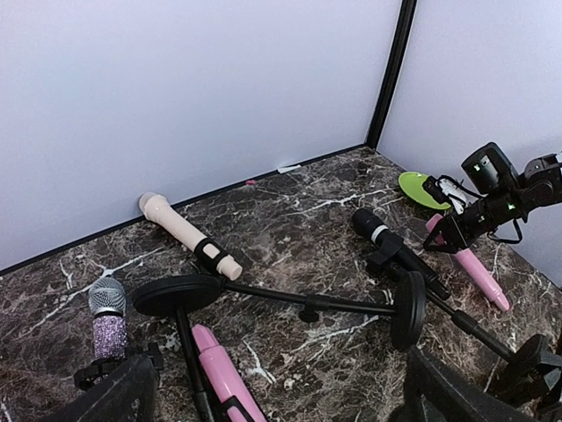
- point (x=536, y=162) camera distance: 14 in.
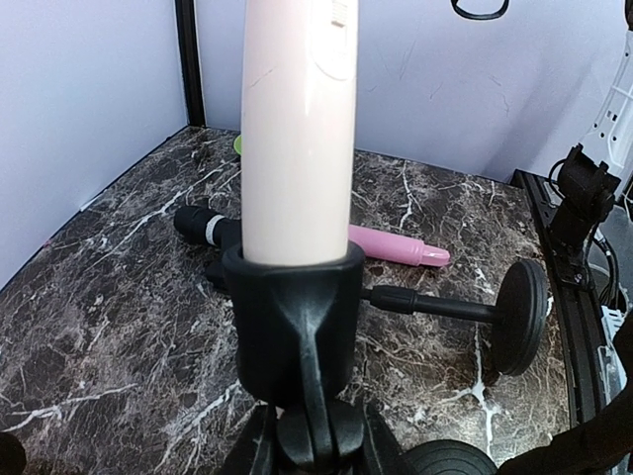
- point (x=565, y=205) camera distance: 16 in.
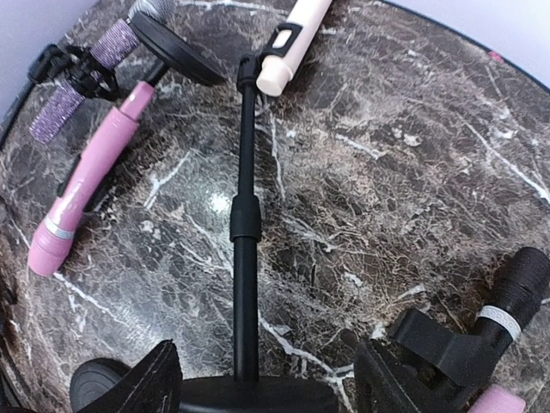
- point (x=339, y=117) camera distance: 10 in.
